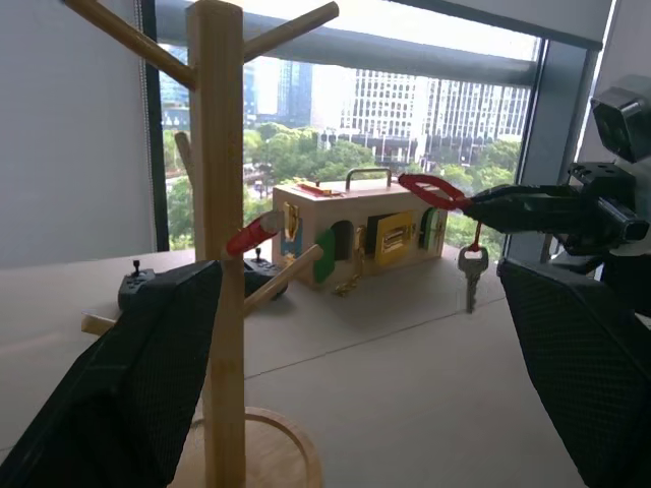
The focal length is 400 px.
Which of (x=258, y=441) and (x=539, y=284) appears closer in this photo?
(x=539, y=284)

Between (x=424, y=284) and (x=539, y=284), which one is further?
(x=424, y=284)

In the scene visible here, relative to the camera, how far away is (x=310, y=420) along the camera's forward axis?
12.81 inches

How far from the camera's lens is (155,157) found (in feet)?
2.57

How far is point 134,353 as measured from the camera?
61 mm

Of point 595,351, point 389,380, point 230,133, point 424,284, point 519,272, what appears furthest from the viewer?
point 424,284

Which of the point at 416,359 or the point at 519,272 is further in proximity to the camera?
the point at 416,359

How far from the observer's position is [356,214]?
0.56m

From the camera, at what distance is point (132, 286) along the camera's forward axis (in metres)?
0.49

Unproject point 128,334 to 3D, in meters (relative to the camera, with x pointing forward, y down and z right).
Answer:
(0.065, 0.015, -0.032)

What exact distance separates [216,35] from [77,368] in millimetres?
166

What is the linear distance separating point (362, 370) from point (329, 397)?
0.06 meters

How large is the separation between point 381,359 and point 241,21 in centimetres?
34.2

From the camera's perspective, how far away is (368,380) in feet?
1.26

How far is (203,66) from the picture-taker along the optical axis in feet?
0.60

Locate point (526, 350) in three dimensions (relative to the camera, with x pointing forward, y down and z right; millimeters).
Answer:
(89, 24, 45)

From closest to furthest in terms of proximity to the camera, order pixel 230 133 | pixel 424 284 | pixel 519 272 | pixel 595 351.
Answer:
1. pixel 595 351
2. pixel 519 272
3. pixel 230 133
4. pixel 424 284

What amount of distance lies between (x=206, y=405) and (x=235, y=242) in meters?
0.12

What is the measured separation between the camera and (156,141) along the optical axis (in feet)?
2.54

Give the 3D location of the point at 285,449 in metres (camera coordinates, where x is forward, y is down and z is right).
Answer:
(0.275, 0.142, -0.028)

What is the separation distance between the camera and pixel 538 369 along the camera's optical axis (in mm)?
83
